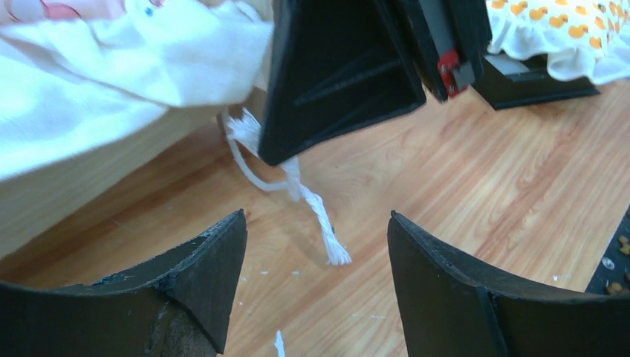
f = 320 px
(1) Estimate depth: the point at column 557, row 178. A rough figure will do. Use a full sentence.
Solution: The distance between the lens and the point at column 557, row 178 is 12 in.
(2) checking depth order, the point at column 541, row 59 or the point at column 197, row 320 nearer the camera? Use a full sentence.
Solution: Of the point at column 541, row 59 and the point at column 197, row 320, the one in front from the camera's view is the point at column 197, row 320.
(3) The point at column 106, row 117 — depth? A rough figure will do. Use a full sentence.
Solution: Along the camera's viewing axis, the point at column 106, row 117 is 5 in out.
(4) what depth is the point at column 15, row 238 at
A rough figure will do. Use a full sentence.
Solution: In camera coordinates, the point at column 15, row 238 has a depth of 6 in.
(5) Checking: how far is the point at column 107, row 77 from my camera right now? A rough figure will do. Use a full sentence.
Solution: From where the picture was taken, the point at column 107, row 77 is about 5 in away.
